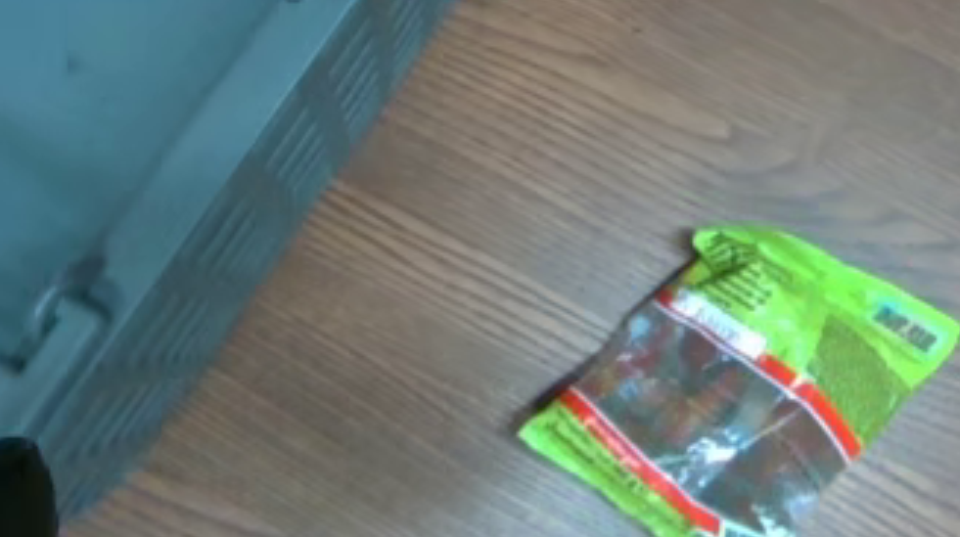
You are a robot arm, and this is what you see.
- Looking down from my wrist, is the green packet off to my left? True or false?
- False.
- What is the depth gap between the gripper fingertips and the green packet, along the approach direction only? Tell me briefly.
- About 28.3 cm.
